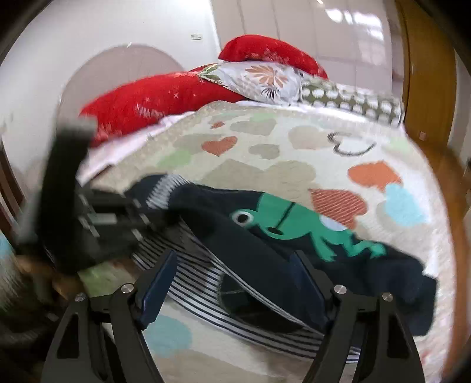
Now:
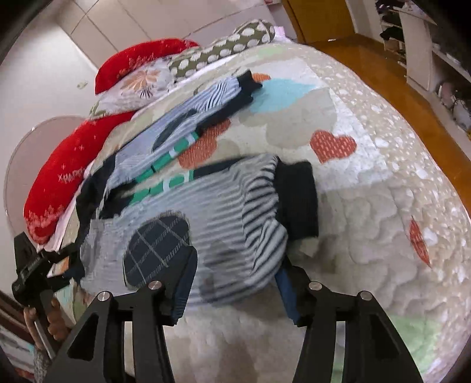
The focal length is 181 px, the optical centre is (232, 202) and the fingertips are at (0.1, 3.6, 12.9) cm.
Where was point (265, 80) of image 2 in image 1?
[397, 184]
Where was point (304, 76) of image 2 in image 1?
[422, 203]
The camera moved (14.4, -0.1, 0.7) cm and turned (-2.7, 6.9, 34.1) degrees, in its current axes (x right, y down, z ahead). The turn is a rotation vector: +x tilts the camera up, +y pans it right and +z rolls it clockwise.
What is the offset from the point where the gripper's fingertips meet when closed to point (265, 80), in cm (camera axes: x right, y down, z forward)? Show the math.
Same point in image 1: (397, 184)
Lens distortion: too large to triangulate
Depth by eye ≈ 23.3 cm
Right of the camera ≈ 5.1 cm
Down from the camera ≈ -19.0 cm
Offset = (right, down, depth) − fingertips = (5.1, -19.0, 23.3) − (0.1, 3.6, 12.9) = (5.0, -22.6, 10.4) cm
Between the fingers? no
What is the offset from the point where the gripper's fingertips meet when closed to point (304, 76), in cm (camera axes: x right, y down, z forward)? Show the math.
Same point in image 1: (422, 203)
Lens distortion: too large to triangulate
Depth by eye ≈ 20.1 cm
Right of the camera ≈ 10.5 cm
Down from the camera ≈ -18.4 cm
Offset = (right, down, depth) − fingertips = (10.5, -18.4, 20.1) − (0.1, 3.6, 12.9) = (10.4, -22.0, 7.2) cm
Between the fingers? no
